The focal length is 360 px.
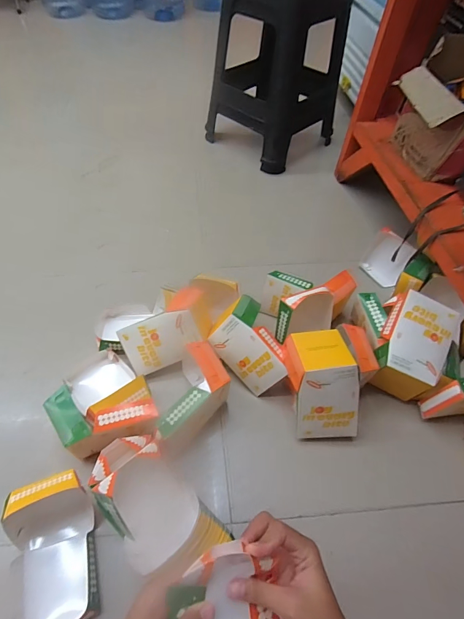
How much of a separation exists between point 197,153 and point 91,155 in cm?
43.7

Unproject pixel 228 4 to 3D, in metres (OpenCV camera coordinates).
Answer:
(-0.013, -0.911, 1.084)

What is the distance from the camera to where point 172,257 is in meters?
0.974

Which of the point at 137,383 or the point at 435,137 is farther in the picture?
the point at 435,137

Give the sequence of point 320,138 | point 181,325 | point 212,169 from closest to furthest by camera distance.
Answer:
1. point 181,325
2. point 212,169
3. point 320,138

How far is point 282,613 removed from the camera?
0.297m

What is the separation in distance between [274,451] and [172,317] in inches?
13.71

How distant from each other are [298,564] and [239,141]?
4.469ft

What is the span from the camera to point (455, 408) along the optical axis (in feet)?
2.155

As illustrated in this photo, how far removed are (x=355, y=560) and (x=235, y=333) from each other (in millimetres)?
487

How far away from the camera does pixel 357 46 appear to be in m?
1.561

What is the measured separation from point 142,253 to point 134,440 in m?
0.567

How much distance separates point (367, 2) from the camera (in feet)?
4.980

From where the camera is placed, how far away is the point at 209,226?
3.455 feet

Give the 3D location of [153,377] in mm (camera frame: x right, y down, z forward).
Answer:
(-163, 141, 725)

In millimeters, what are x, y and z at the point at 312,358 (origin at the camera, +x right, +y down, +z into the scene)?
(136, 85, 617)

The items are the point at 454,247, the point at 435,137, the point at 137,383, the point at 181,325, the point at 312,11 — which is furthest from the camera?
the point at 312,11

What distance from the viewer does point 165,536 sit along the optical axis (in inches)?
22.02

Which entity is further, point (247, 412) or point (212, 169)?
point (212, 169)

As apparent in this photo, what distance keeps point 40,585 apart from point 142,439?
0.839 feet

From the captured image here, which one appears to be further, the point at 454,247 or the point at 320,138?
the point at 320,138

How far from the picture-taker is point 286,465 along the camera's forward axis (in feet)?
2.426

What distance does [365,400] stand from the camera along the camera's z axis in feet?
2.421
